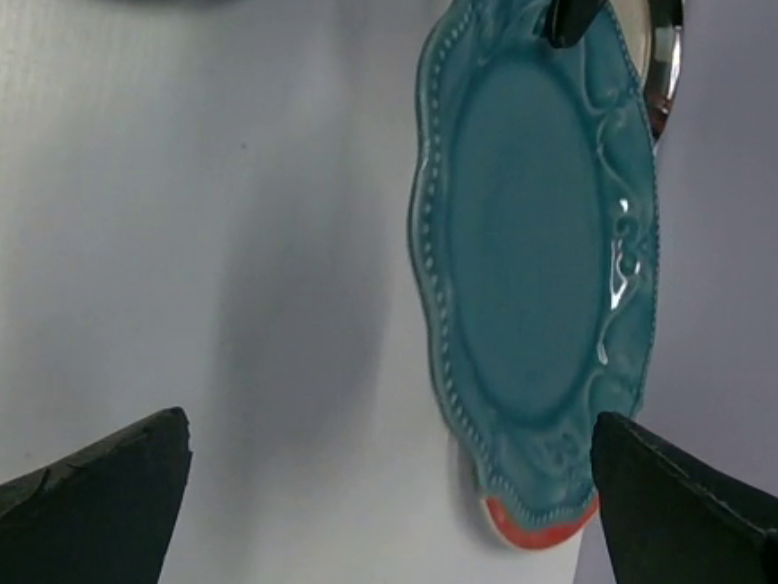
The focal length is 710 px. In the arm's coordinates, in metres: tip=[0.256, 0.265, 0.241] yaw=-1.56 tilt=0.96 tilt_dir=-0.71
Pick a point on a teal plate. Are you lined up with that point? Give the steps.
Teal plate: at (542, 291)
Going straight down, the gripper lands at: (49, 301)
Gap right in the picture: about 0.118 m
Gap up in the picture: about 0.012 m
Picture right, in the arm's axes = (cos(yaw), sin(yaw)) = (cos(-1.56), sin(-1.56)) = (0.011, -1.000)
Picture up, in the arm's axes = (-sin(yaw), cos(yaw)) = (1.000, 0.011)
Move = gap right * picture right + gap up * picture up = 0.118 * (0.011, -1.000) + 0.012 * (1.000, 0.011) = (0.013, -0.118) m
Target = tip + move = (0.256, 0.265) + (0.013, -0.118) = (0.269, 0.147) m
Length of the move = sqrt(0.013^2 + (-0.118)^2) = 0.119 m
Lined up (within 0.02 m)? 0.119 >= 0.02, so no
